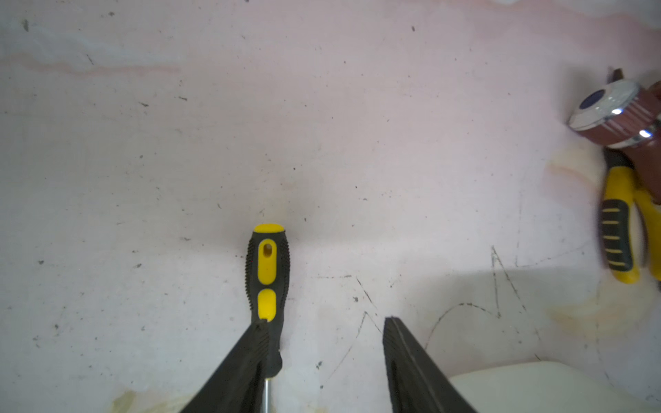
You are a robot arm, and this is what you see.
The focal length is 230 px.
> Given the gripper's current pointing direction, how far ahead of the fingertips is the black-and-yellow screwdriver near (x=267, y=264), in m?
Still 0.033 m.
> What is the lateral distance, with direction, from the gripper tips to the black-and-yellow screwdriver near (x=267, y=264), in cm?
3.1 cm to the left.
